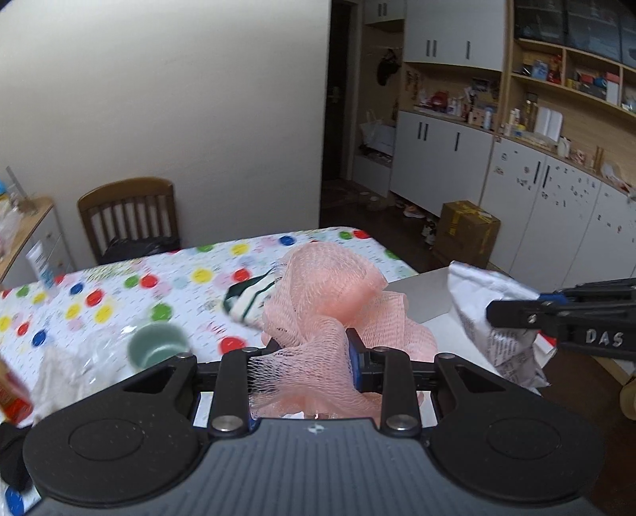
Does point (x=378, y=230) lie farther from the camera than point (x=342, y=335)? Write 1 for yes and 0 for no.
1
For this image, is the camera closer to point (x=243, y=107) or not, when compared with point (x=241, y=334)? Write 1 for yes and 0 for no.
0
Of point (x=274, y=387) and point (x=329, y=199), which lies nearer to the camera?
Point (x=274, y=387).
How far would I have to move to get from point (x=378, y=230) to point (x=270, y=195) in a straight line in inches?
50.2 inches.
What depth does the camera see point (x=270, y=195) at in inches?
55.2 inches.
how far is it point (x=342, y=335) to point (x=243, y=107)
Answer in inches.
49.5 inches.
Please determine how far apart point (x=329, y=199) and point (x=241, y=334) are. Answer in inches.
101.4 inches.
